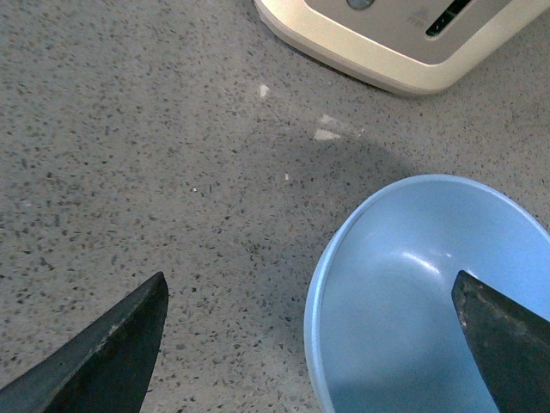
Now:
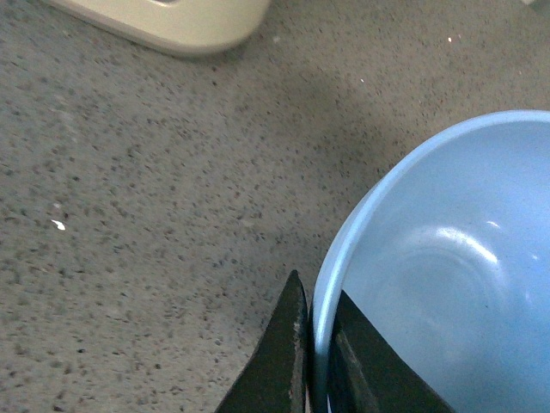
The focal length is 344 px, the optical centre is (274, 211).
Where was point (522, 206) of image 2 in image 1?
out of view
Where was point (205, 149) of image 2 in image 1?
[423, 163]
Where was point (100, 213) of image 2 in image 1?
hidden
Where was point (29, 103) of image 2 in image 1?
[318, 132]
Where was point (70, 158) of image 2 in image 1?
[346, 170]
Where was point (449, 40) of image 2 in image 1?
out of view
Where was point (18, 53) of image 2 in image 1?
[307, 99]
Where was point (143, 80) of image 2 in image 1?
[378, 113]
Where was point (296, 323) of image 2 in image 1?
on the gripper
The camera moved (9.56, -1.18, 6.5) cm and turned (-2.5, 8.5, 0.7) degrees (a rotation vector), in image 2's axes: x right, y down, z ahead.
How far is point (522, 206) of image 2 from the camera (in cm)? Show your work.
In image 1: out of view, so can't triangulate
Depth: about 12.7 cm
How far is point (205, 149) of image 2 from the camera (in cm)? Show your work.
In image 1: (423, 163)
Lens distortion: small
Without the rotation = (423, 163) rotated by (2.5, -8.5, -0.7) degrees = (366, 149)
Disparity in x = 366 - 205 = 161 px
Pixels from centre = 366 - 274 = 92 px
Depth = (focal length * move right - pixels from centre * move ahead) / disparity = (344 * 9.56 - 92 * 6.5) / 161 = (3288.64 - 598) / 161 = 2690.64 / 161 = 16.7 cm
